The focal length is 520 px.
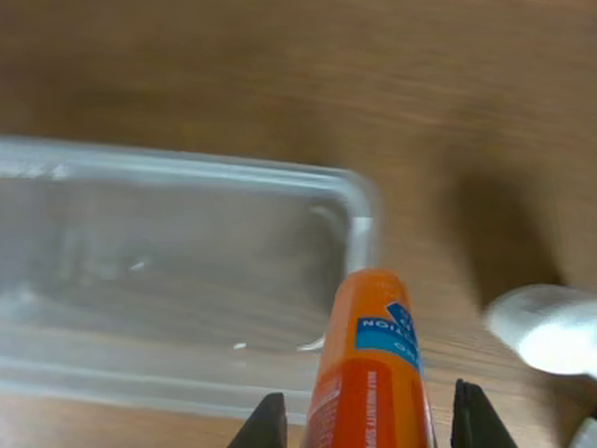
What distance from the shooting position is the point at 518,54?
0.349 metres

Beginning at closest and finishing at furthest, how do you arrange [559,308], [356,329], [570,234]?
[356,329] < [559,308] < [570,234]

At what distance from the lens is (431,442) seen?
0.297 ft

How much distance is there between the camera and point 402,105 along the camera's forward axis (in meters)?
0.359

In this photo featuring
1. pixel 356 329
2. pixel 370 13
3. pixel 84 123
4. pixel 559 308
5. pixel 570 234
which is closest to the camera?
pixel 356 329

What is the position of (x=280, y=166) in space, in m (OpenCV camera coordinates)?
(-0.012, -0.041, 0.370)

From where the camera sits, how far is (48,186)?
1.280 feet

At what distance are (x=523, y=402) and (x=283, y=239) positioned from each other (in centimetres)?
20.3

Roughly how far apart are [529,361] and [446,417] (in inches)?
4.43

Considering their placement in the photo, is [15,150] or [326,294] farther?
[15,150]

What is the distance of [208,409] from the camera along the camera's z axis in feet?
1.226

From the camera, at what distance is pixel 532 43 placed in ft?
1.142

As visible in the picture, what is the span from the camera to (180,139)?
0.380 metres

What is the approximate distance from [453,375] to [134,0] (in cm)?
35.3

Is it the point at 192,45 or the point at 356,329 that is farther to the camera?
the point at 192,45

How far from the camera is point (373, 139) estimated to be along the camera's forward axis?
361 millimetres

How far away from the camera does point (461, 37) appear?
0.355 metres

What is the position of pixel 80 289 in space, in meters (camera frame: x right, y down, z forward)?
(-0.157, 0.048, 0.386)

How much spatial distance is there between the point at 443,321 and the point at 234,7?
0.269 metres

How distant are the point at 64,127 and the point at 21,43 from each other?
71 mm

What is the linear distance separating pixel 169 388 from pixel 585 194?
32.5 centimetres

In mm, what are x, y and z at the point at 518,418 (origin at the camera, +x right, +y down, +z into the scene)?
(154, 136, 343)

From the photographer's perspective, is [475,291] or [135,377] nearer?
[475,291]
